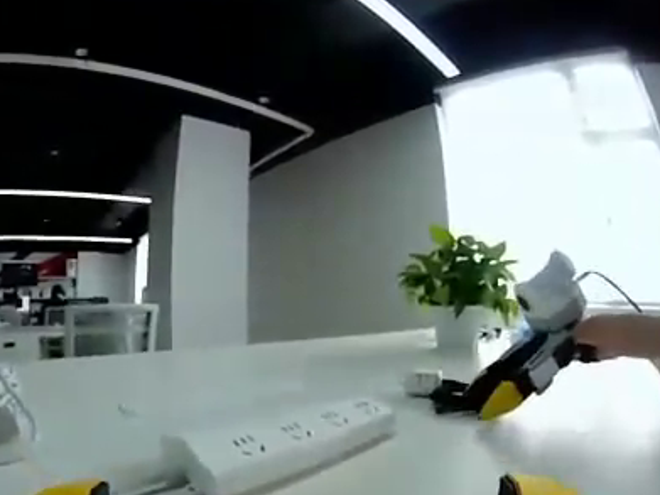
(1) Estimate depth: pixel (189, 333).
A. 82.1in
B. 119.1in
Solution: B.
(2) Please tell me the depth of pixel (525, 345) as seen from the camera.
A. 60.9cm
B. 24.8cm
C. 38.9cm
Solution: C.
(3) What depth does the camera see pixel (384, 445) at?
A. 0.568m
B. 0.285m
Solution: B.
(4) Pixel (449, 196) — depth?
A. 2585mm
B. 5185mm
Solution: A.
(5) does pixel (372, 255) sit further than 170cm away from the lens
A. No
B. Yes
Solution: B.
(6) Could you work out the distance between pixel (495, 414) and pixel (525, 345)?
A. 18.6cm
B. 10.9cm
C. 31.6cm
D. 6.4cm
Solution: B.
